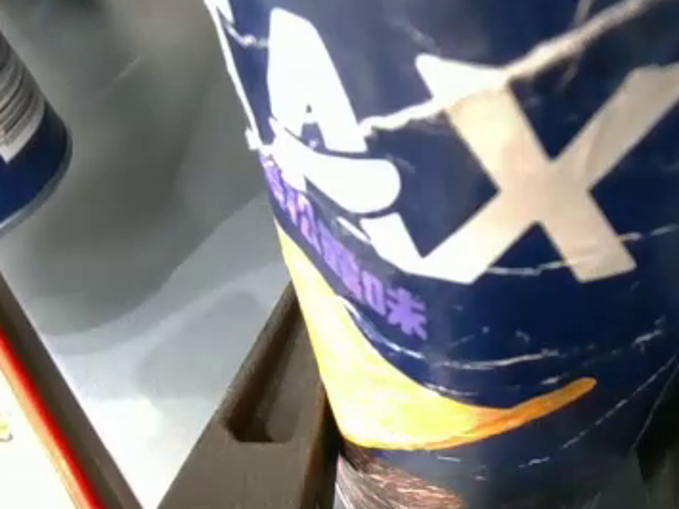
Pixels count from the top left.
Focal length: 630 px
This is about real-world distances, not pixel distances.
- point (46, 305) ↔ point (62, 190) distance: 4.6cm
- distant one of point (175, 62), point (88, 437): point (175, 62)
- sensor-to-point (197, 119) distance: 24.4cm
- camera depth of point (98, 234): 22.1cm
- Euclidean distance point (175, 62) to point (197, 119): 3.4cm
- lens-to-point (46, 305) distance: 21.0cm
